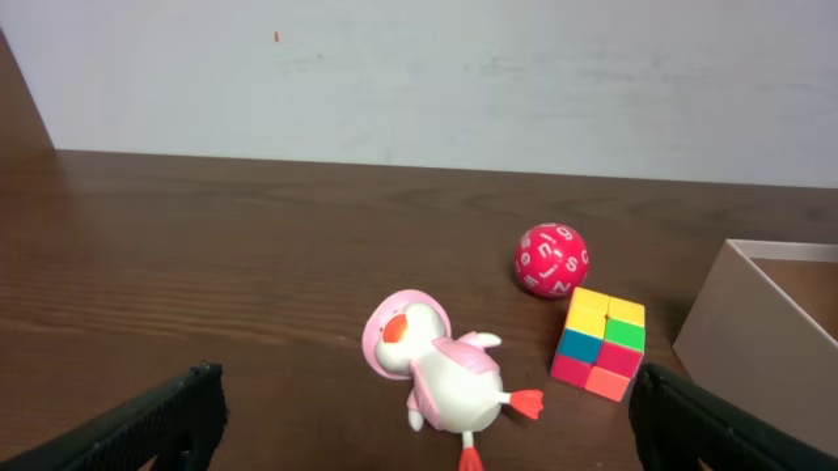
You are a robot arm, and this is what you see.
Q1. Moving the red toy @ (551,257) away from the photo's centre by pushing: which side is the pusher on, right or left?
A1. left

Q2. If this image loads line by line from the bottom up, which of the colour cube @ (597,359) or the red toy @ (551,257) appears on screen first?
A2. the colour cube

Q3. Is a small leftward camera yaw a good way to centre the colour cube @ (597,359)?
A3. no

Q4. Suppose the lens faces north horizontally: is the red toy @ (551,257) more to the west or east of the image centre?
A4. east

